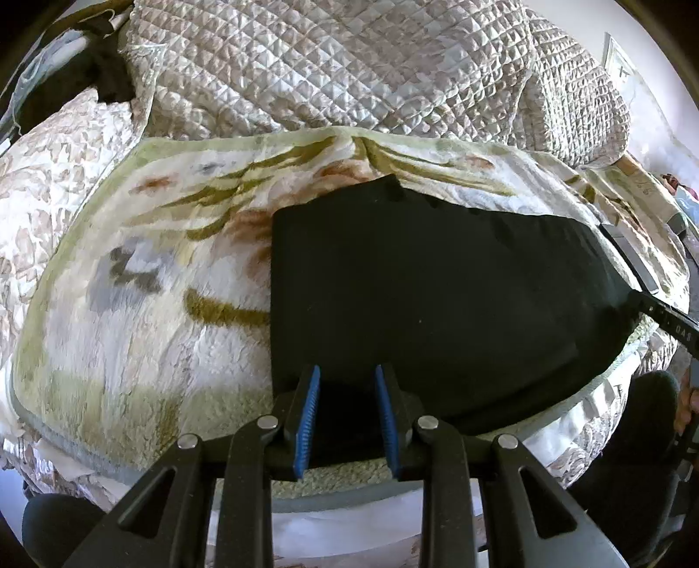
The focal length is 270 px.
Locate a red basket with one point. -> red basket not found
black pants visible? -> yes
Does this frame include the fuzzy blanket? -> yes
